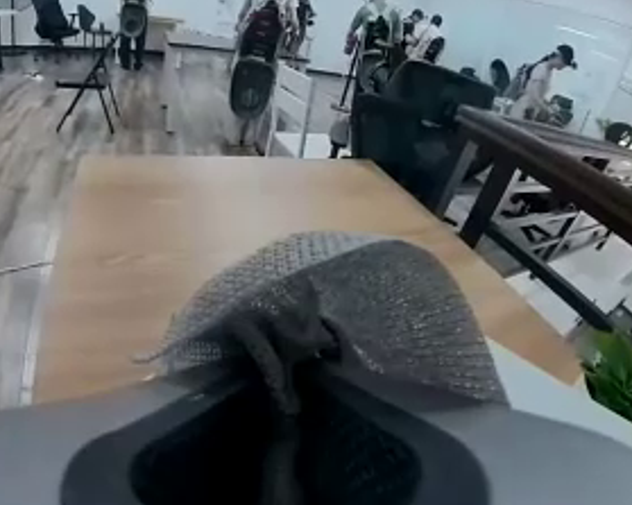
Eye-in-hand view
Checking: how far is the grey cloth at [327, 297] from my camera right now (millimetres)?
98
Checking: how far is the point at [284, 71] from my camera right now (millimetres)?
1643
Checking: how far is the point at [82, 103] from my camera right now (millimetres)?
2693
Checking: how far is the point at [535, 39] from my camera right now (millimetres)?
3874
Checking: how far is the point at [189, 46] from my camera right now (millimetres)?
2246
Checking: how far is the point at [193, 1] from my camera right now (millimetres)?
4102
